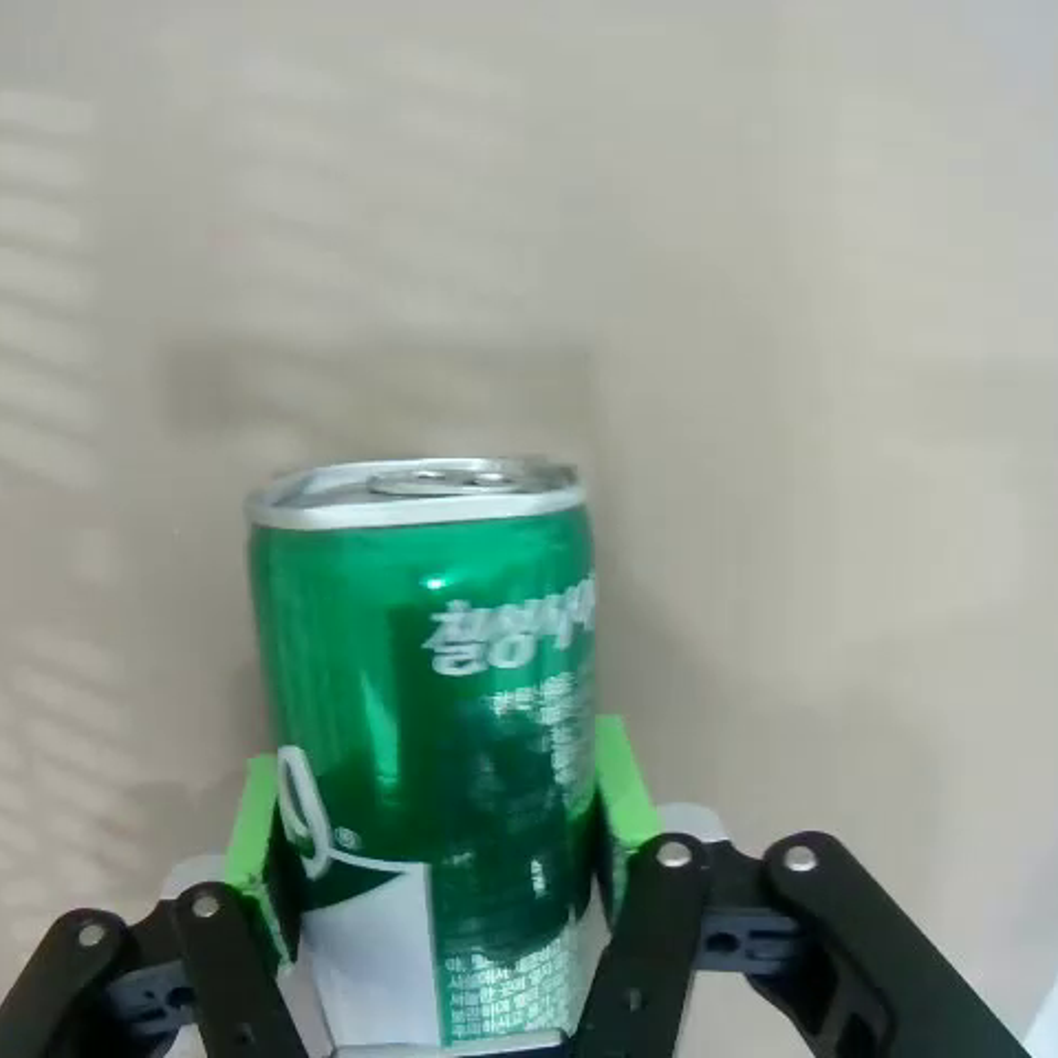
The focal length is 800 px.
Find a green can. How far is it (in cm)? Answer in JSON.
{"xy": [426, 585], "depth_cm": 9.7}
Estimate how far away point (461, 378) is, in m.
0.142
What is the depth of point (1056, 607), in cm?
15.6
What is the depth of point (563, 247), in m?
0.137
